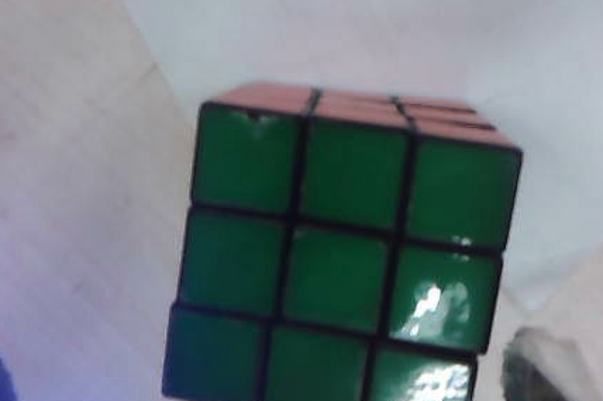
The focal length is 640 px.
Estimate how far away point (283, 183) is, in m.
0.117
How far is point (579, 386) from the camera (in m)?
0.178
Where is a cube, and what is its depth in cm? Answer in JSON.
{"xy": [344, 280], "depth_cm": 11.8}
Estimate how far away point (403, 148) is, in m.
0.115
